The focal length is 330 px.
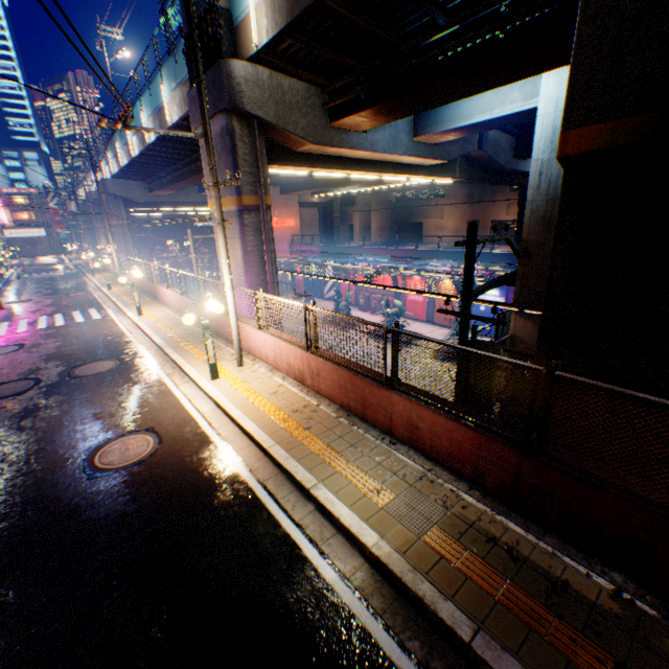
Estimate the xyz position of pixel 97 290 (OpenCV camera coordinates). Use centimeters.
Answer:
(-1836, -344, 2594)

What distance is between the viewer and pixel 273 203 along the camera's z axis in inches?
1833

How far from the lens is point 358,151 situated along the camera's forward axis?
1500 centimetres

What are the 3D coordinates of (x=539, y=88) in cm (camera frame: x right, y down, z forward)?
(767, -919, 1249)

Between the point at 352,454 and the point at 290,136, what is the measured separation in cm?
1229

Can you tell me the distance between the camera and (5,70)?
78.2m

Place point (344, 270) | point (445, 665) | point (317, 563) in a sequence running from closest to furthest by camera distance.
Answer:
1. point (445, 665)
2. point (317, 563)
3. point (344, 270)

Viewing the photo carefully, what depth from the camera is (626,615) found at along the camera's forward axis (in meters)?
3.52

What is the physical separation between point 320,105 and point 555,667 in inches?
637

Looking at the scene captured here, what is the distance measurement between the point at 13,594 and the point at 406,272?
2016cm

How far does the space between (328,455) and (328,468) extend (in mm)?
352

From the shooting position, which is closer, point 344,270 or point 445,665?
point 445,665

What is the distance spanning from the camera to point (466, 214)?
4900 centimetres

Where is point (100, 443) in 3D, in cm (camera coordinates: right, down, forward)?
(-496, 232, 711)

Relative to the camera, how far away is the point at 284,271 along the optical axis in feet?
86.4

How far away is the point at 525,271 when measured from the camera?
14328mm

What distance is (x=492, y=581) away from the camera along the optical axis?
12.8 ft

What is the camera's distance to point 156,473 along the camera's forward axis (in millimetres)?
6180

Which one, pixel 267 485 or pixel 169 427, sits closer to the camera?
pixel 267 485

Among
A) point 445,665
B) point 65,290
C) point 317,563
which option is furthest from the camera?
point 65,290

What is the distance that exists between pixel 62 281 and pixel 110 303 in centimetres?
1605

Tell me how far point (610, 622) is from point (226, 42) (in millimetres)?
16437

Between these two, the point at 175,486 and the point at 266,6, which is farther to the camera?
the point at 266,6
